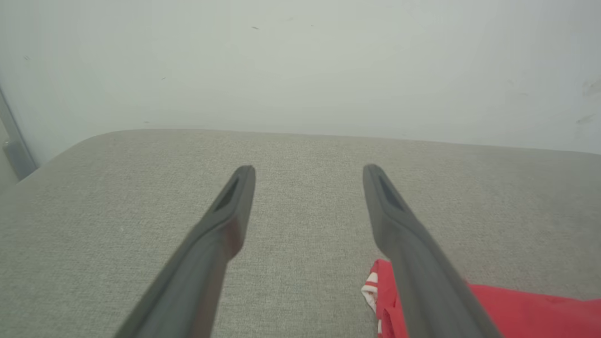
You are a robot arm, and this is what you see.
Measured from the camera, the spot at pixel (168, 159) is 41 centimetres away.
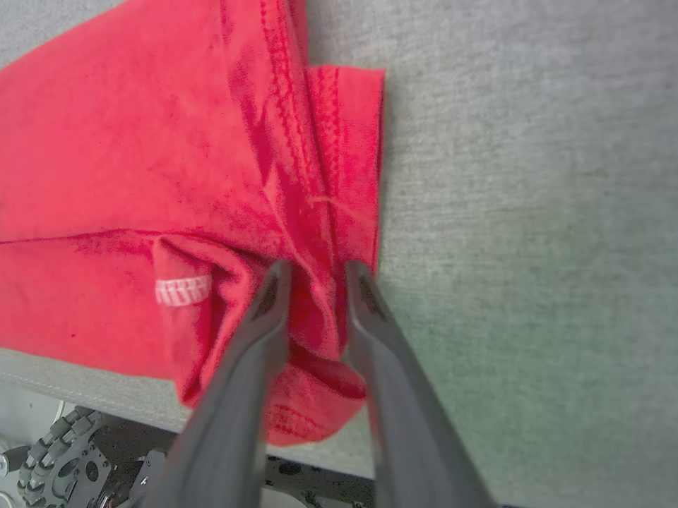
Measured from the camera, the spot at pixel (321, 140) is 9 centimetres away.
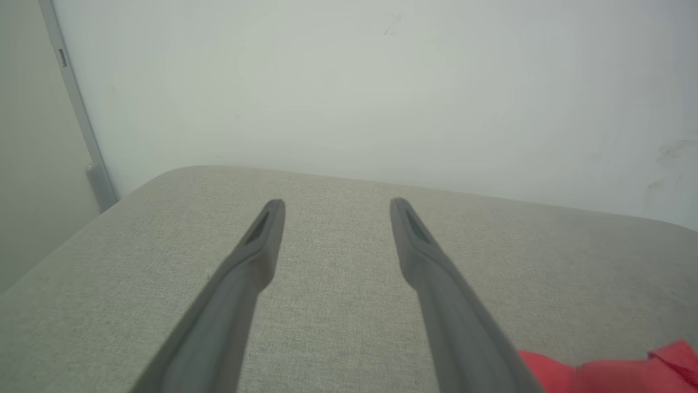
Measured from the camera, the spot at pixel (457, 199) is 47 centimetres away.
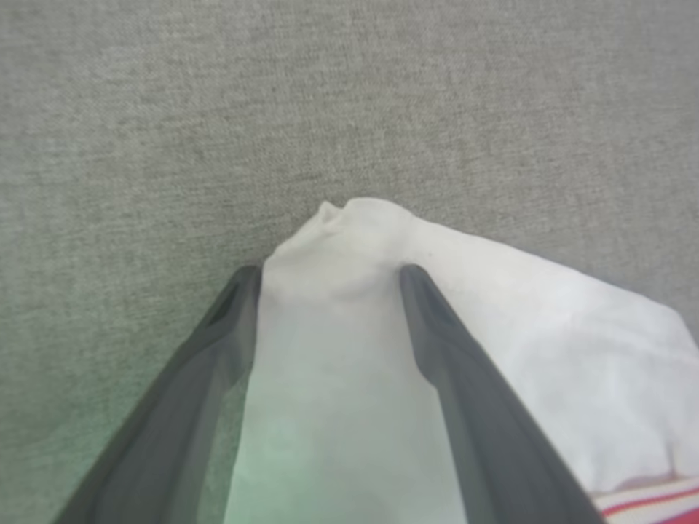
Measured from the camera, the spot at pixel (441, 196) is 11 centimetres away.
